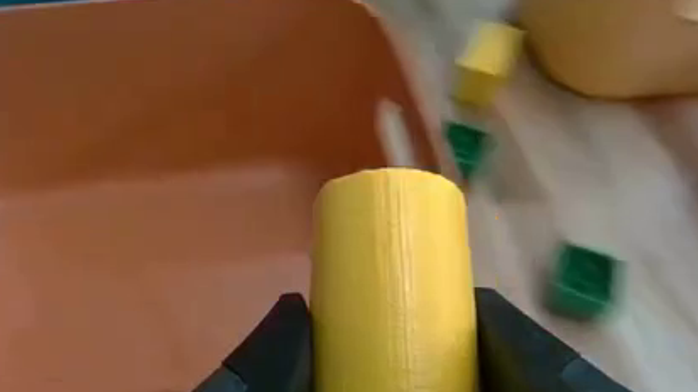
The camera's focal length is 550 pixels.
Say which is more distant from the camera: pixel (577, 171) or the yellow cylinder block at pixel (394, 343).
pixel (577, 171)

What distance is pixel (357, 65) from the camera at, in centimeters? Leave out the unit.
29.4

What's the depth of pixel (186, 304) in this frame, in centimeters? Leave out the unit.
28.4

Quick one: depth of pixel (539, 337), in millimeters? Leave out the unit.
83

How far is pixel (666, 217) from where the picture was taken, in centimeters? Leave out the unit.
35.2

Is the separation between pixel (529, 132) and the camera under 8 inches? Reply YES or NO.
NO

